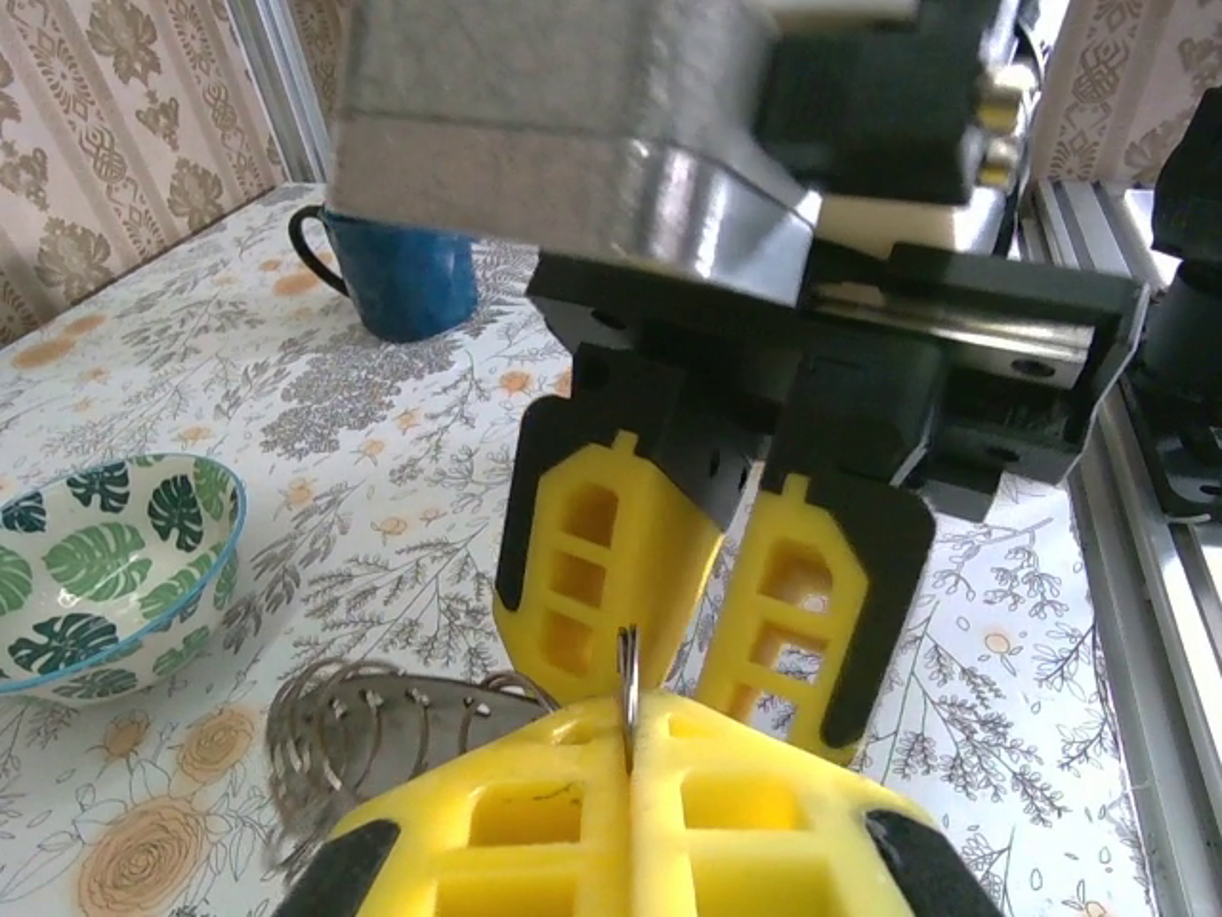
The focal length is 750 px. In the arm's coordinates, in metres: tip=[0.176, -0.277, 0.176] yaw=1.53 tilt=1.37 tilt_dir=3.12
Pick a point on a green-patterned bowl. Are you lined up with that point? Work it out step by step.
Green-patterned bowl: pixel (117, 553)
Where the gripper would land if lowered straight down: below the picture
Offset right in the picture ≈ -0.245 m
Offset up in the picture ≈ 0.186 m
Picture right, in the arm's axes = (cos(yaw), sin(yaw)) = (cos(1.53), sin(1.53)) = (0.041, 0.999)
Picture up, in the arm's axes = (-sin(yaw), cos(yaw)) = (-0.999, 0.041)
Move = offset right · picture right + offset up · picture up = -0.245 · (0.041, 0.999) + 0.186 · (-0.999, 0.041) = (-0.196, -0.237) m
Goal = tip + move = (0.176, -0.277) + (-0.196, -0.237) = (-0.020, -0.514) m
Distance to move = √((-0.196)² + (-0.237)²) = 0.308 m
Lined up (within 0.02 m)? 0.308 ≥ 0.02, so no
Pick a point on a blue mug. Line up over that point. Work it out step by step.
Blue mug: pixel (409, 277)
Where the gripper would land if lowered straight down: below the picture
Offset right in the picture ≈ -0.146 m
Offset up in the picture ≈ 0.387 m
Picture right, in the arm's axes = (cos(yaw), sin(yaw)) = (cos(1.53), sin(1.53)) = (0.041, 0.999)
Picture up, in the arm's axes = (-sin(yaw), cos(yaw)) = (-0.999, 0.041)
Move = offset right · picture right + offset up · picture up = -0.146 · (0.041, 0.999) + 0.387 · (-0.999, 0.041) = (-0.393, -0.130) m
Goal = tip + move = (0.176, -0.277) + (-0.393, -0.130) = (-0.217, -0.407) m
Distance to move = √((-0.393)² + (-0.130)²) = 0.414 m
Lined up before the move (within 0.02 m)? 0.414 ≥ 0.02, so no
